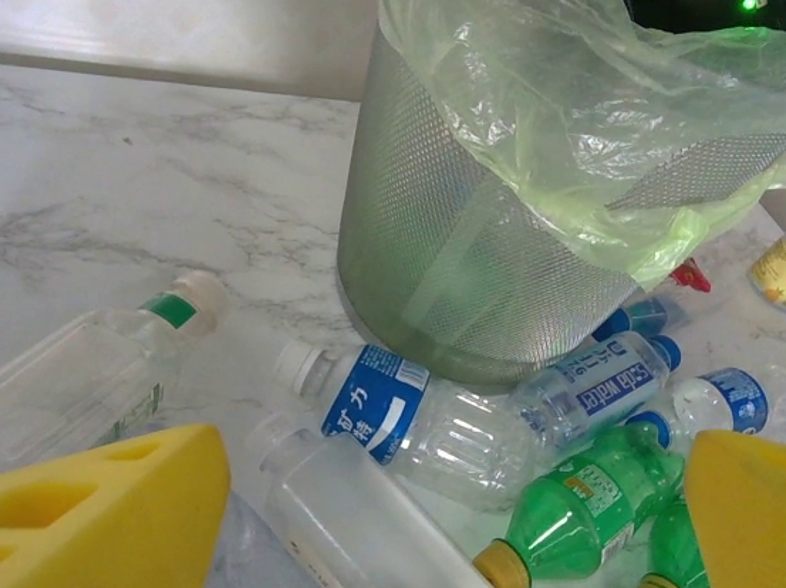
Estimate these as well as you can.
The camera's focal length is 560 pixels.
Is the yellow cap @ (x=502, y=570) positioned to the left or right of the gripper in this frame?
A. left
B. right
B. right

Along the gripper's pointing direction, would the yellow cap @ (x=502, y=570) lie beyond a 50mm advance?
A. Yes
B. No
A. Yes

